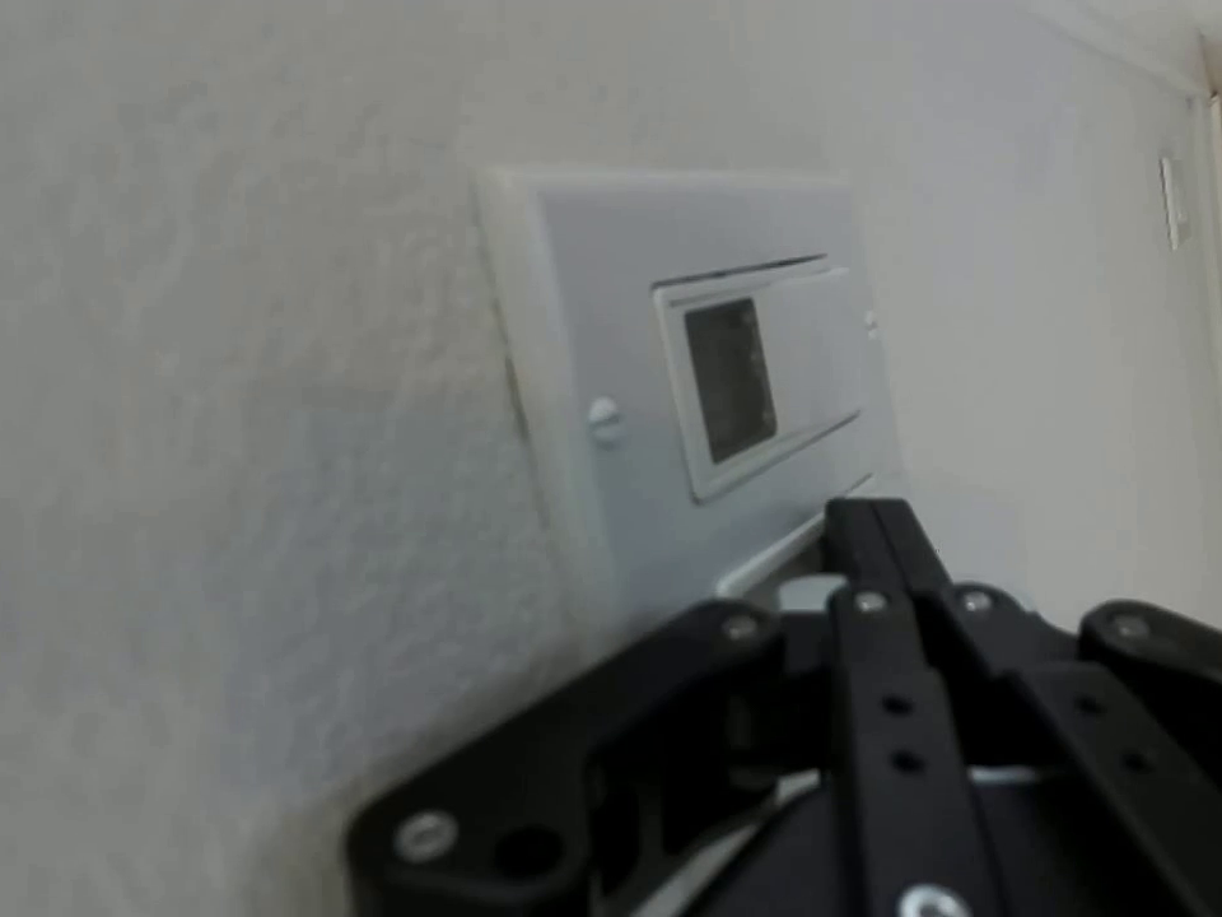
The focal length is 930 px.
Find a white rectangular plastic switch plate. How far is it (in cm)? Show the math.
Position in the image: (680, 275)
Edge pixels: (659, 172), (741, 584)
Apparent size = sqrt((741 - 659)^2 + (584 - 172)^2) = 420 px
True size: about 6.4 cm
Depth = focal length * true size / apparent size = 930 * 6.4 / 420 = 14.2 cm
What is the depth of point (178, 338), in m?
0.085
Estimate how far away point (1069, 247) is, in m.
0.421
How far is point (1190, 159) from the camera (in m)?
0.890
